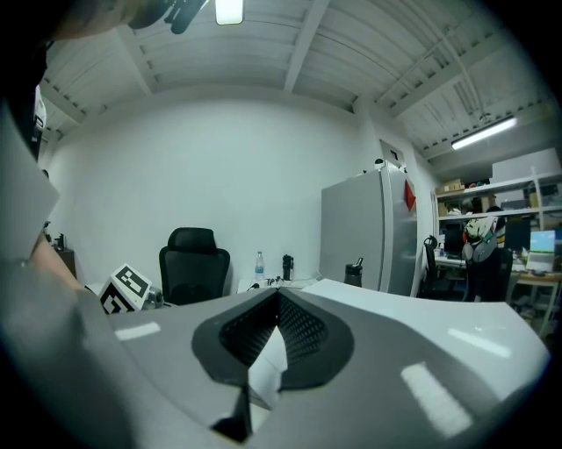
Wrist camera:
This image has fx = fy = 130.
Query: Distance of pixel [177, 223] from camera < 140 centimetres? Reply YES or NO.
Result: YES.
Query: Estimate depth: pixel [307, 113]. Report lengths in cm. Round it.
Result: About 118 centimetres.
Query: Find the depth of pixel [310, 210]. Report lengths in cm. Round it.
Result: It's 112 centimetres away.
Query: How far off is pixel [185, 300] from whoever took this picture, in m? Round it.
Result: Its depth is about 0.73 metres.
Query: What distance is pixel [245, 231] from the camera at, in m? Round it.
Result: 1.00 metres, roughly.
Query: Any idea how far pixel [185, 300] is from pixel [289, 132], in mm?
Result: Best guess: 1638 millimetres.
